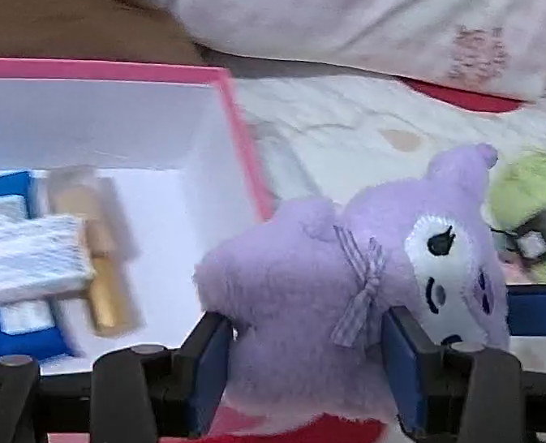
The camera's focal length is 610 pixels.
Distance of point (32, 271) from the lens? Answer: 31.4 cm.
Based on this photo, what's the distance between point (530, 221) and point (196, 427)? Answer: 45.1 cm.
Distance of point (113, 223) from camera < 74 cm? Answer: Yes.
